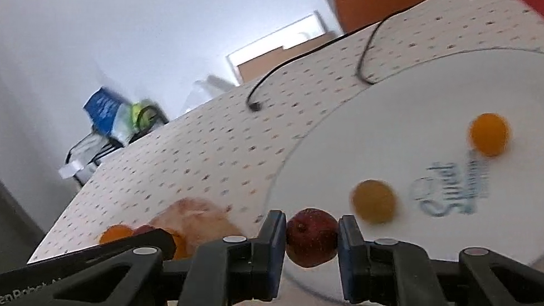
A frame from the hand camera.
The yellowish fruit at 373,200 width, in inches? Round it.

A grasp on the yellowish fruit at 373,200 requires a jaw opening of about 1in.

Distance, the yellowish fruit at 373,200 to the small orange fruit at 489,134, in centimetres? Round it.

The yellowish fruit at 373,200 and the small orange fruit at 489,134 sit about 8cm from each other.

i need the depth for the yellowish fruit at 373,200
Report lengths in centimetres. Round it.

The yellowish fruit at 373,200 has a depth from the camera of 23cm.

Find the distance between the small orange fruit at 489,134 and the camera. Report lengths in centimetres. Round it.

Seen from the camera, the small orange fruit at 489,134 lies at a depth of 23cm.

